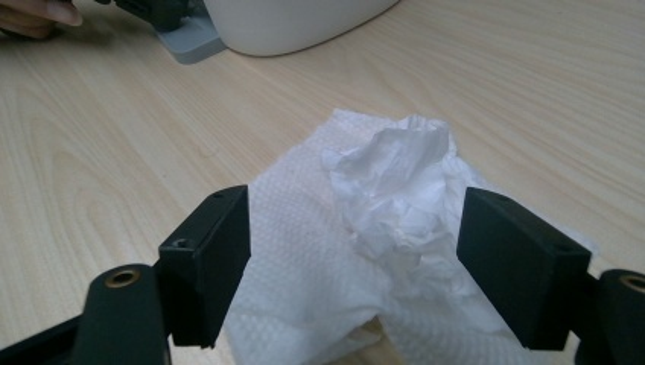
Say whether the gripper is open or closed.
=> Open
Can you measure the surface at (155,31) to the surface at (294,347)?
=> 24.2 centimeters.
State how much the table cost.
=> Can't tell from the photo
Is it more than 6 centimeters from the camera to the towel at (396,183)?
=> Yes.
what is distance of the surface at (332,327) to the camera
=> 10.9 centimeters.
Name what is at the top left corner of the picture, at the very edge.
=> Part of a person's hand
